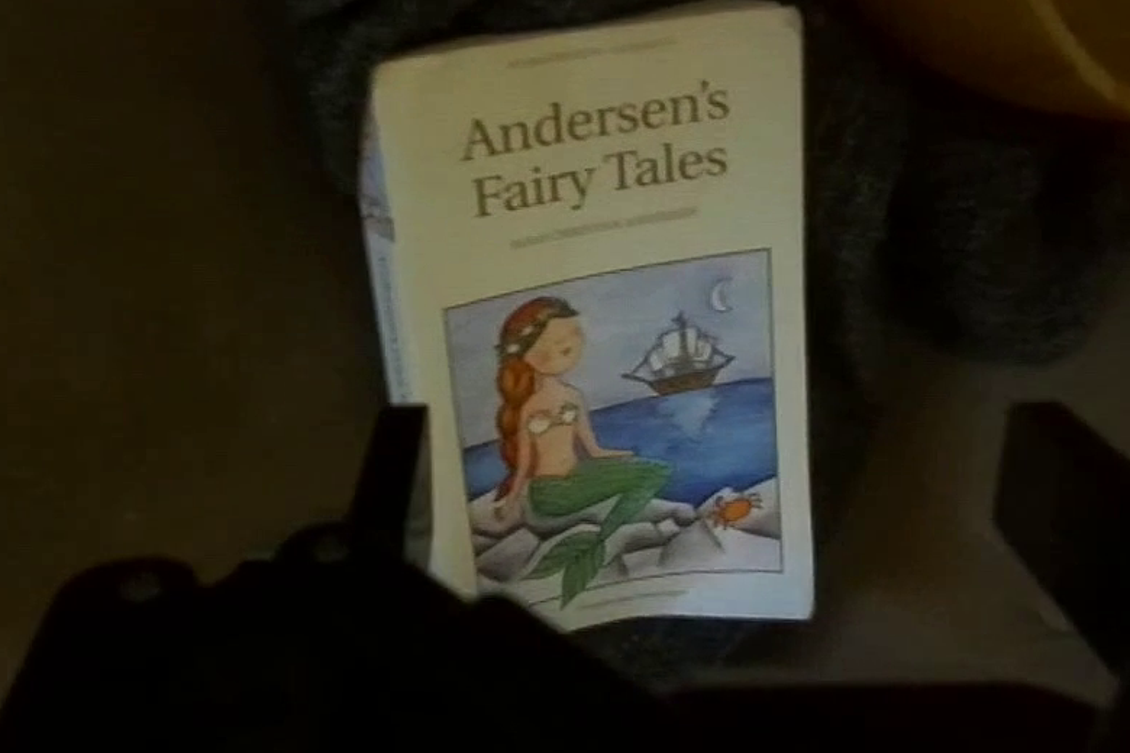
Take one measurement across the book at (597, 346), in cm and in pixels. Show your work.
Real size ≈ 13.3 cm
Edge pixels: (384, 358), (808, 335)
Size in pixels = √((808 - 384)² + (358 - 335)²) = 425 px
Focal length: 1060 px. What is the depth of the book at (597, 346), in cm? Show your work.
Distance = focal length × real size / size in pixels = 1060 × 13.3 / 425 = 33.2 cm
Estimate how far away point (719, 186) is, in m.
0.318
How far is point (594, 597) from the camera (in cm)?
35.9
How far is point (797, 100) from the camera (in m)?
0.312
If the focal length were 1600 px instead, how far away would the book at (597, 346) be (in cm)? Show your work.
Distance = focal length × real size / size in pixels = 1600 × 13.3 / 425 = 50.1 cm
